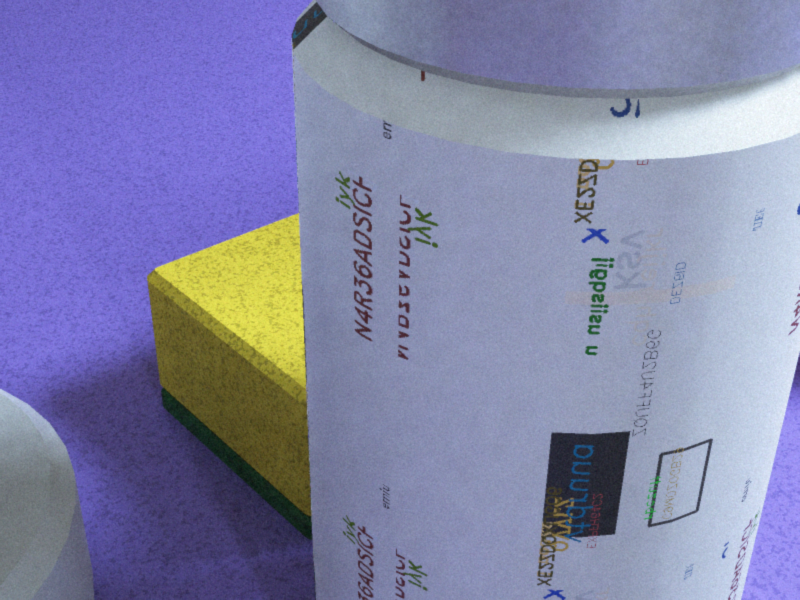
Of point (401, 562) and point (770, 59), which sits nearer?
point (770, 59)

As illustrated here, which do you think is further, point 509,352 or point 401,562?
point 401,562

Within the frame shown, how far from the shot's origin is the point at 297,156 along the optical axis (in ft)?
0.548

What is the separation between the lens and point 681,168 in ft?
0.435

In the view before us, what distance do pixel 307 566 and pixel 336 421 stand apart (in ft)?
0.291

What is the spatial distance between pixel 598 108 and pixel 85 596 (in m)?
0.150

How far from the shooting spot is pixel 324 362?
0.565ft

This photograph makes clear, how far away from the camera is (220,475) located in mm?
277

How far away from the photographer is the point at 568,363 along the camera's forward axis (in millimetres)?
147

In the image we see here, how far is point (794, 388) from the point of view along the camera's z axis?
0.307 metres

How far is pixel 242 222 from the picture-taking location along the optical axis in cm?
37.6

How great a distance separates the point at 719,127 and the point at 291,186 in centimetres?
27.3

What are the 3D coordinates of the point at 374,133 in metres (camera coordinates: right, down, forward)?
(-0.003, -0.020, 0.141)

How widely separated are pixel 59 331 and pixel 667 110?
0.752 ft

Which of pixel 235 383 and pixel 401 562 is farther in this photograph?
pixel 235 383

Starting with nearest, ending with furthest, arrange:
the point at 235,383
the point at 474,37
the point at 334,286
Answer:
the point at 474,37 < the point at 334,286 < the point at 235,383

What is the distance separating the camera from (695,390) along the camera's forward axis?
0.499 feet

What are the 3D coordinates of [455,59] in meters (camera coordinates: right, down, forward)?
(0.006, -0.027, 0.133)

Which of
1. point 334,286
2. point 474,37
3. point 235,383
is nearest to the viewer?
point 474,37

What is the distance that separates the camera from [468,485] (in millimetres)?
161

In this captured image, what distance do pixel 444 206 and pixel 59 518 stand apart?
4.52 inches

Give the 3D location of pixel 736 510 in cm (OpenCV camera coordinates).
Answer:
(4.9, 3.0, 17.3)

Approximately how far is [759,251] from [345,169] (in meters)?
0.051
